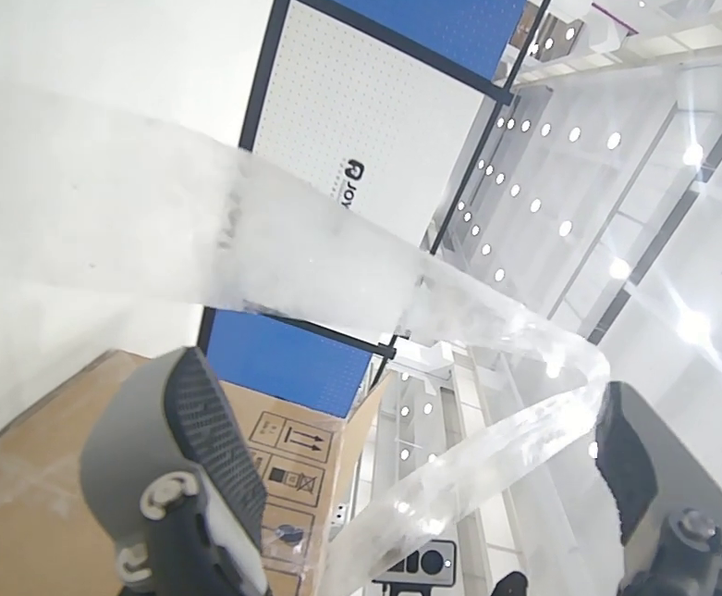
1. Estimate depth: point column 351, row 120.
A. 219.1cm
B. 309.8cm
A. 219.1cm
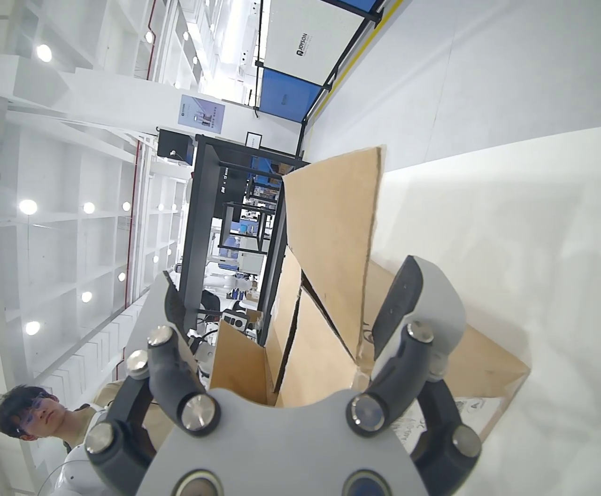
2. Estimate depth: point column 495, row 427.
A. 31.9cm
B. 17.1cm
B. 17.1cm
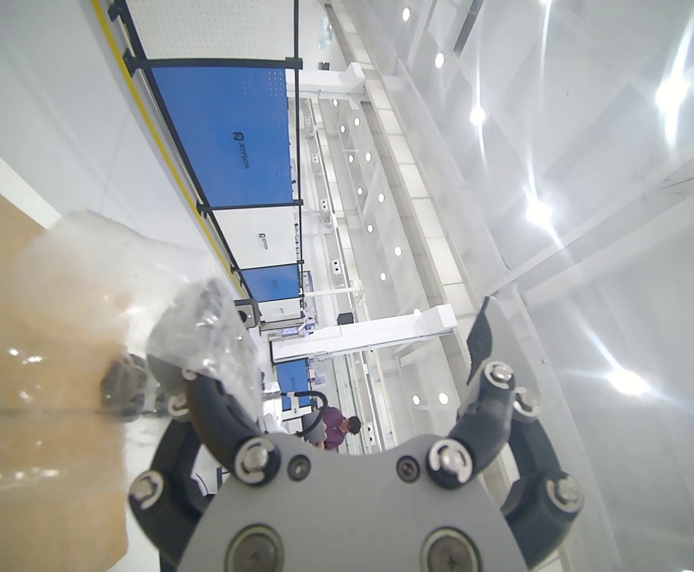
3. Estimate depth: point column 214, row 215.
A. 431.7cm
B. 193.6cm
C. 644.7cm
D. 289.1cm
D. 289.1cm
